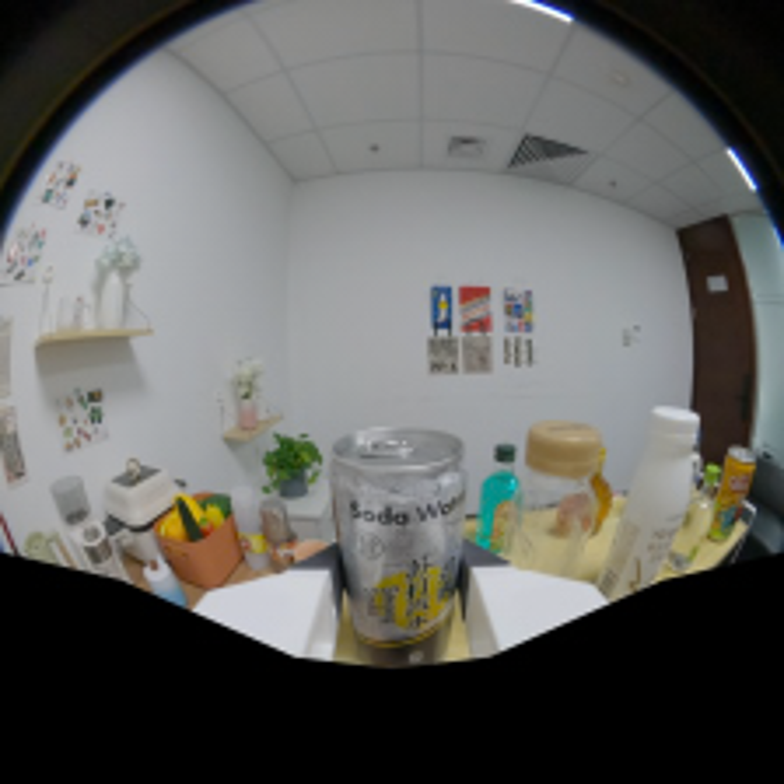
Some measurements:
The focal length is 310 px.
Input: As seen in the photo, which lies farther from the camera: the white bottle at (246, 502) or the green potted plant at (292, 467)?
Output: green potted plant
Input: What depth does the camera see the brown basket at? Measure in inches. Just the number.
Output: 19
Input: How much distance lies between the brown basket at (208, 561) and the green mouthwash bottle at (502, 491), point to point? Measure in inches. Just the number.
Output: 24
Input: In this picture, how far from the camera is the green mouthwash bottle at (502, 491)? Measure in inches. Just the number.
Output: 9
